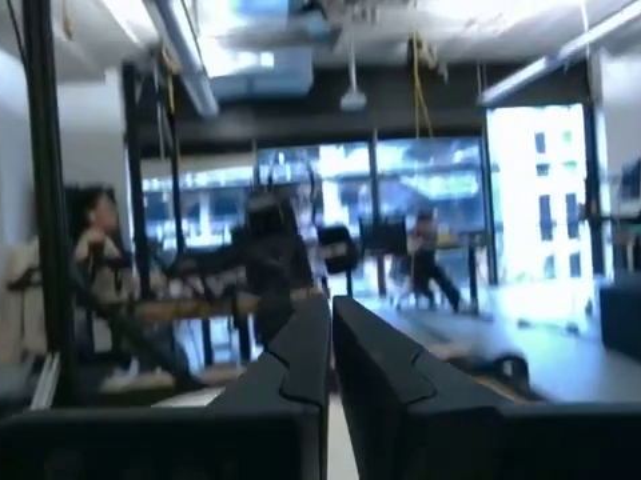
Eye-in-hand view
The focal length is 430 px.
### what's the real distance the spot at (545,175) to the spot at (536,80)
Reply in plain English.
As the crow flies, the spot at (545,175) to the spot at (536,80) is 3.3 ft.

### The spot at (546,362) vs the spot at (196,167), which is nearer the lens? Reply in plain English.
Looking at the spot at (546,362) and the spot at (196,167), the camera sits closer to the spot at (546,362).

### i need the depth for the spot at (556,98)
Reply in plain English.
Relative to the camera, the spot at (556,98) sits at a depth of 15.3 ft.

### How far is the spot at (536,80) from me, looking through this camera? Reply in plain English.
The distance between the lens and the spot at (536,80) is 15.3 ft.

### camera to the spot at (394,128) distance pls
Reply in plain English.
Relative to the camera, the spot at (394,128) sits at a depth of 15.0 ft.

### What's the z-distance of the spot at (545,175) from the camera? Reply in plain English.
The range from the camera to the spot at (545,175) is 15.4 ft.

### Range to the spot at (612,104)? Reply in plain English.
The spot at (612,104) is at a depth of 13.9 ft.

